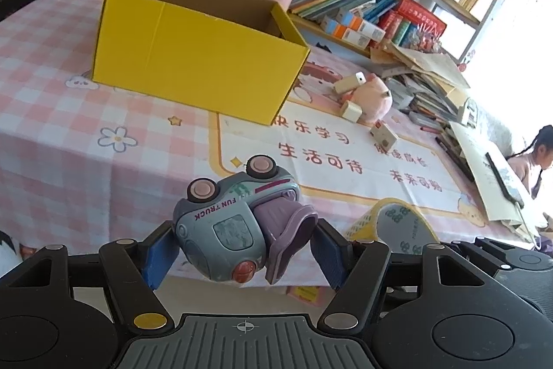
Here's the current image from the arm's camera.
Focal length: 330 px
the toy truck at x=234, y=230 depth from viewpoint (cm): 11.9
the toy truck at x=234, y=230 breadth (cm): 4.9
